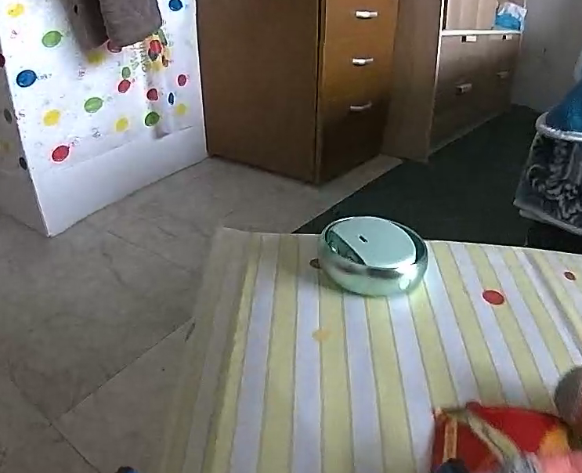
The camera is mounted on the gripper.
Operator: Where in the image can you see a round green metal tin? Not visible? Then just say 'skip'.
Robot: (373, 254)
